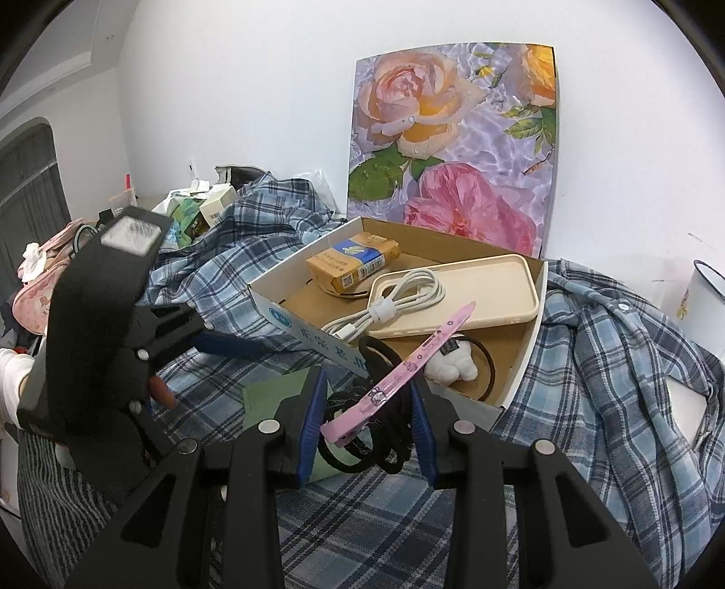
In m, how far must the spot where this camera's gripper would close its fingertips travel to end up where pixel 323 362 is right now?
0.10

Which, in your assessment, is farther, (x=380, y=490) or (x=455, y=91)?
(x=455, y=91)

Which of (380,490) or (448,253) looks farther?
(448,253)

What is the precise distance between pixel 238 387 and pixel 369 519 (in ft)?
0.48

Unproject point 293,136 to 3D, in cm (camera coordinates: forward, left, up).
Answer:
(49.8, 14.2, 34.8)

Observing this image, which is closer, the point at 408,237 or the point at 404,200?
the point at 408,237

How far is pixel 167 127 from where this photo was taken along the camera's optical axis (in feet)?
2.75

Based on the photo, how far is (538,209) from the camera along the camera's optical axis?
0.822 feet

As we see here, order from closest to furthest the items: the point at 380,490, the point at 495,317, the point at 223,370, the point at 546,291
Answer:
the point at 380,490
the point at 495,317
the point at 223,370
the point at 546,291

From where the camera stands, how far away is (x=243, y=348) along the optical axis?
0.634 feet

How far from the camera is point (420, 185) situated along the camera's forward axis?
13.35 inches

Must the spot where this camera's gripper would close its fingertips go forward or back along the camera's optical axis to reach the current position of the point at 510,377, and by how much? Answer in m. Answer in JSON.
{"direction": "forward", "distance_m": 0.038}

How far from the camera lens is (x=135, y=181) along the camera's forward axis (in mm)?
1547

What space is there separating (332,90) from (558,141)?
37.7 centimetres

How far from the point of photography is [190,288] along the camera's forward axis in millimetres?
346

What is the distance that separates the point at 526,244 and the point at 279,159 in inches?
21.27

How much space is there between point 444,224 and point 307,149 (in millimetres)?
343

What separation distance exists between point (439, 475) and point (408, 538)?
0.09m

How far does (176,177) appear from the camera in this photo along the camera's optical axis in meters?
0.99

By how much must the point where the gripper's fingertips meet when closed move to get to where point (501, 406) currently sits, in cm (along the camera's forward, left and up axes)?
(0.3, -7.6, -2.1)

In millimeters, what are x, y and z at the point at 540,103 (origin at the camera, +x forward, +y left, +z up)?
(201, -198, 221)

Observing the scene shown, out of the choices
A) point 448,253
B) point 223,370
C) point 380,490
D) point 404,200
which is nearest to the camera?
point 380,490

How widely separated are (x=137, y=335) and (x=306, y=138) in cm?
49.8

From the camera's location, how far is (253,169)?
1.838 ft

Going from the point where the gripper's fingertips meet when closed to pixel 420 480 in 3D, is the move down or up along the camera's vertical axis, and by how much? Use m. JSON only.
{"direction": "down", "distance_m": 0.069}

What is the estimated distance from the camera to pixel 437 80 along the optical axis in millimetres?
265

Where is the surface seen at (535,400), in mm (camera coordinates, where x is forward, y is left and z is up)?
(168, -128, -72)
